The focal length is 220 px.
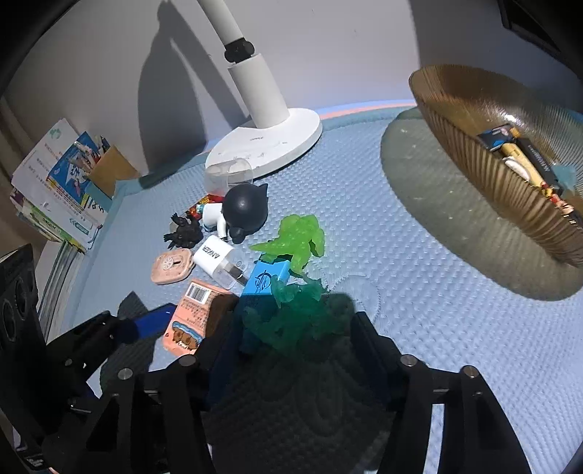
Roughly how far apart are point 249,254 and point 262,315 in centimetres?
6.2

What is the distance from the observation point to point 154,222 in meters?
0.265

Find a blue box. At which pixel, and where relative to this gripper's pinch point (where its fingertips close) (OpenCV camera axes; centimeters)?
(264,281), offset (-2.0, -2.1, 1.7)

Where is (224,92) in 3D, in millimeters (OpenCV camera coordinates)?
(-113, -269, 280)

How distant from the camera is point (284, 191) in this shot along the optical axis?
204mm

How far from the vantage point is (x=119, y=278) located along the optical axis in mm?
238

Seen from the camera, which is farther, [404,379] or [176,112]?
[176,112]

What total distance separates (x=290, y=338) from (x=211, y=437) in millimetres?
97

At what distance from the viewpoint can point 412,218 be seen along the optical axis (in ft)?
0.481

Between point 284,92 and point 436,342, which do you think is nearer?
point 436,342

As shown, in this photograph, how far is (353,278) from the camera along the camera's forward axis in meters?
0.141

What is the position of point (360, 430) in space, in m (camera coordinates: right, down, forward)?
(0.036, 0.095, 0.093)

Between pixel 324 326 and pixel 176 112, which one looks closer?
pixel 324 326

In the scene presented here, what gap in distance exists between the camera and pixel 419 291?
12.1 centimetres

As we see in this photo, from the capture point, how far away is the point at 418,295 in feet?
0.394

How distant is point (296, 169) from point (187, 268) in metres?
0.142

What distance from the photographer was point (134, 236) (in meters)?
0.273

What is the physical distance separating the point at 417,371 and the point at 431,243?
0.099 metres

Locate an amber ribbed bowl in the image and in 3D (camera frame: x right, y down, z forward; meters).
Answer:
[474,164], at (0.099, -0.051, 0.086)
